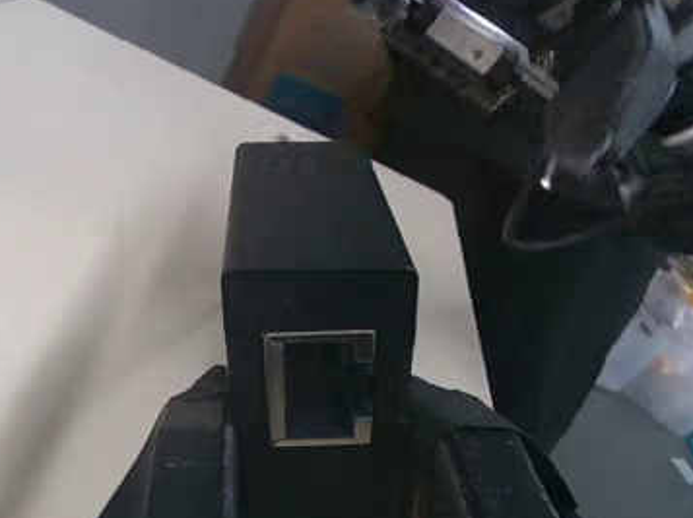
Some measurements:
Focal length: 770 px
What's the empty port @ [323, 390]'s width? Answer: roughly 0.011 meters
